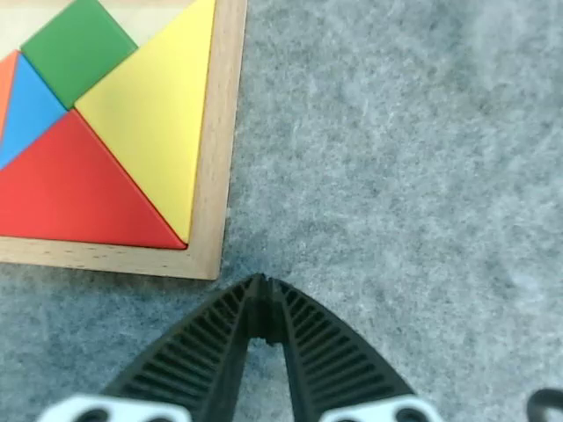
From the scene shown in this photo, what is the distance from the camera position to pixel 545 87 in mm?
139

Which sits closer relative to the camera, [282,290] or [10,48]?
[282,290]

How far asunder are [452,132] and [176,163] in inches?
3.84

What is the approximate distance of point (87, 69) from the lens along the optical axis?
0.147 metres

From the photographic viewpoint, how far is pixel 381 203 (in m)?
0.139

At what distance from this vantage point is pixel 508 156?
0.449ft

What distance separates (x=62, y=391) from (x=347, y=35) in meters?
0.164

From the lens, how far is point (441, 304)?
0.132m

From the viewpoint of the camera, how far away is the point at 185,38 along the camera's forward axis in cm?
14.5

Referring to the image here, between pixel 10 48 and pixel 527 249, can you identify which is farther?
pixel 10 48

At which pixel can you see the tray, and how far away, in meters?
(230, 132), 0.146 meters

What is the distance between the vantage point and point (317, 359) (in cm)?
9.0

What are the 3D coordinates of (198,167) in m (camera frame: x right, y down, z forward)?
(-0.033, -0.015, 0.139)

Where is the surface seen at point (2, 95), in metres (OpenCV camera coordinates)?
(-0.110, -0.044, 0.150)

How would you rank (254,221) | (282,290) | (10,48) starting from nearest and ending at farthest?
(282,290) < (254,221) < (10,48)

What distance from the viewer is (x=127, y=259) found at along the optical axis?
136mm

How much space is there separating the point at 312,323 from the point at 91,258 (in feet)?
0.271
